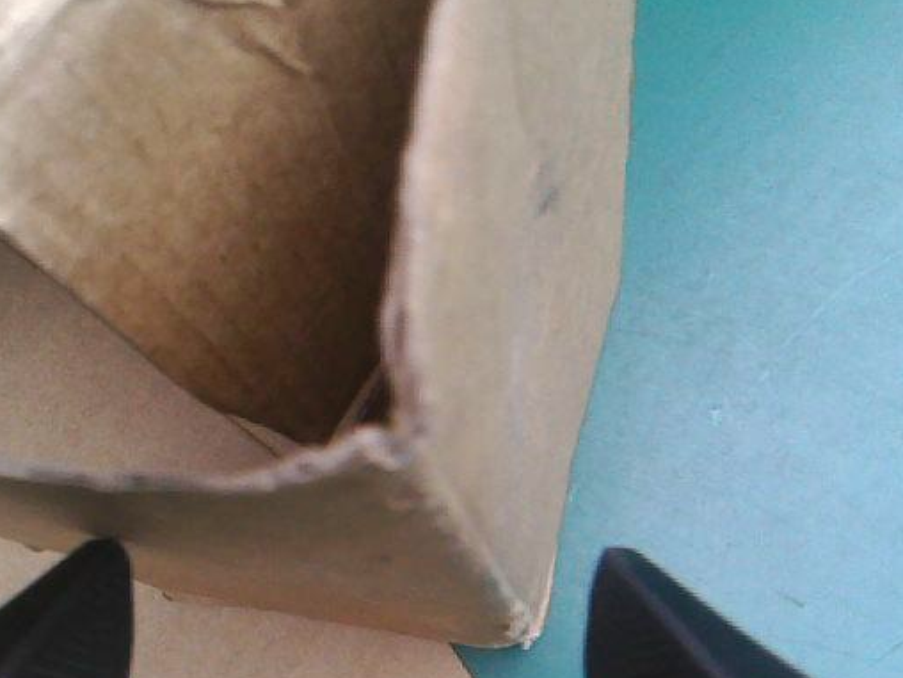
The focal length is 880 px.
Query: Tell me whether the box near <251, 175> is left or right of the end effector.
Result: Hmm, left.
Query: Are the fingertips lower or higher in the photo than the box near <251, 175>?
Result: In the photo, the fingertips appear lower than the box near <251, 175>.
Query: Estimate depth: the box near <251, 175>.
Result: Depth: 9.9 cm.
